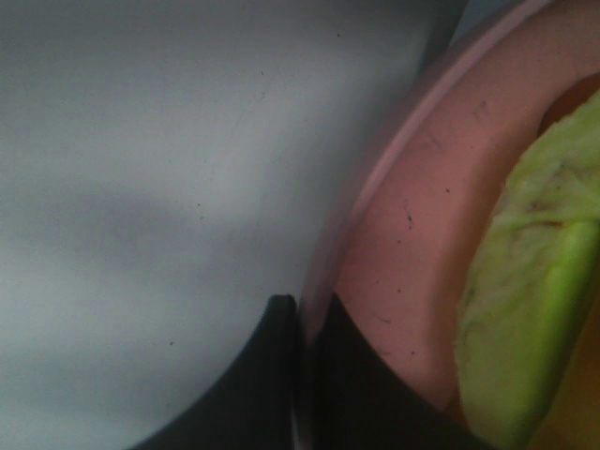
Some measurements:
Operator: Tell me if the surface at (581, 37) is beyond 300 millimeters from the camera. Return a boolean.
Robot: false
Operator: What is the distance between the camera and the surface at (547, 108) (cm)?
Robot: 12.6 centimeters
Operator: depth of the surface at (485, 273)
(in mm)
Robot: 129 millimeters
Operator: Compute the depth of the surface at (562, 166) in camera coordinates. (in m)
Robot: 0.123 meters
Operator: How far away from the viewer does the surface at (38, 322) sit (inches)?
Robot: 7.5 inches
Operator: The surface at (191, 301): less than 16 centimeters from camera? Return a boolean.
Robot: false
